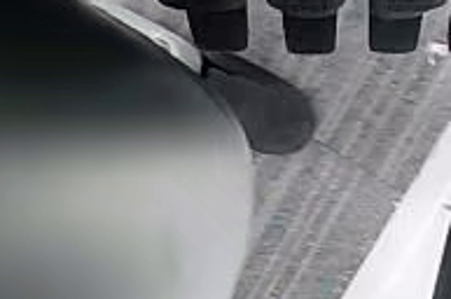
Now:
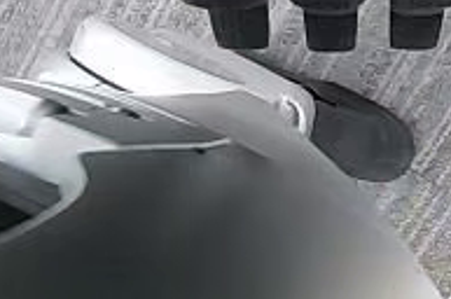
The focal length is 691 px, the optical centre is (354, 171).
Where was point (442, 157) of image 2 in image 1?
[346, 127]
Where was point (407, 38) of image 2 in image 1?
on the gripper
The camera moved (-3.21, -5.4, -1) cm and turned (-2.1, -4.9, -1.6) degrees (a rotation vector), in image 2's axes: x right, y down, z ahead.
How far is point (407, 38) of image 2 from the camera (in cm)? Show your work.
Match in image 1: it moves with the camera, so can't triangulate
Estimated depth ≈ 13.5 cm
